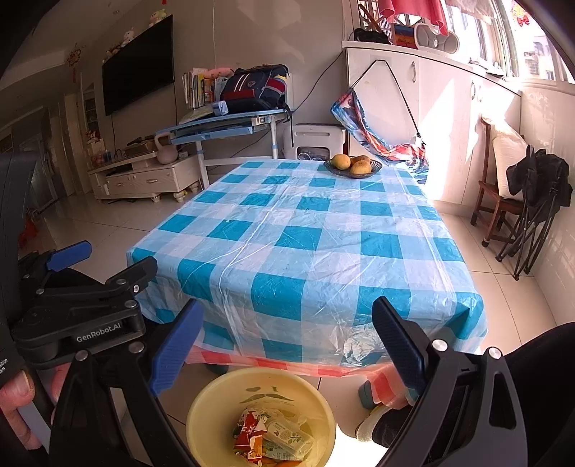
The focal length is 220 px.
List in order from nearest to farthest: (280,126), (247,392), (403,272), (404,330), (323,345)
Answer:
(404,330), (403,272), (323,345), (247,392), (280,126)

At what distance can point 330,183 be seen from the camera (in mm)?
473

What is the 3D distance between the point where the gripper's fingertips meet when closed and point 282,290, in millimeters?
94

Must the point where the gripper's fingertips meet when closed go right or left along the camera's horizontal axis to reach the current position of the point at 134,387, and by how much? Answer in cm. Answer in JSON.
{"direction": "left", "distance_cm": 4.9}

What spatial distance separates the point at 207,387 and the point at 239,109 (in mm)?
1148

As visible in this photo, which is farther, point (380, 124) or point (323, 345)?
point (380, 124)

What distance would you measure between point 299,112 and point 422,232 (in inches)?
52.34

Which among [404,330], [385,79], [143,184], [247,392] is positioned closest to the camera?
[404,330]

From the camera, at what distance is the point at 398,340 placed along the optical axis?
0.266ft

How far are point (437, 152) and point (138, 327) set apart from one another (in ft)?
4.629

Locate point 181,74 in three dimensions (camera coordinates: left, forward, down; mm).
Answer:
(877, 1278, -1377)

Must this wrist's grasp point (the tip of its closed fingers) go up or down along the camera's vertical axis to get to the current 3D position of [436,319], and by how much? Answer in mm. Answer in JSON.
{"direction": "down", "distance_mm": 45}

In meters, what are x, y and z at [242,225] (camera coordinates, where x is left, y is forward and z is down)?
(0.070, 0.337, -0.024)

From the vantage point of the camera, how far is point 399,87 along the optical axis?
85.1 centimetres

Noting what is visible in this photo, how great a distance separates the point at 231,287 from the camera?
9.30 inches

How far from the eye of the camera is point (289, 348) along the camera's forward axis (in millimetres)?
272

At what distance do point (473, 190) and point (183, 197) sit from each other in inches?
81.51

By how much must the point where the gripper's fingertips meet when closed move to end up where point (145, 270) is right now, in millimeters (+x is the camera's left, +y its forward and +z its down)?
(105, 7, -15)

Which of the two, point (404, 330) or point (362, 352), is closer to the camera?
point (404, 330)

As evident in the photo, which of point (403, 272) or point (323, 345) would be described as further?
point (323, 345)

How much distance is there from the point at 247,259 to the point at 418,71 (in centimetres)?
128.0

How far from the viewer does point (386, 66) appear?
0.805 meters

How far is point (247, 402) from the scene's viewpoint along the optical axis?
0.367 meters

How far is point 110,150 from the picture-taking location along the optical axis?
6.306 feet

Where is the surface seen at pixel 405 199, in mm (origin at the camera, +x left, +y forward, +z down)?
(-231, 385, -80)

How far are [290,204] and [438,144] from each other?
1.134 m

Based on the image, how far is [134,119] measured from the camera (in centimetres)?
160.3
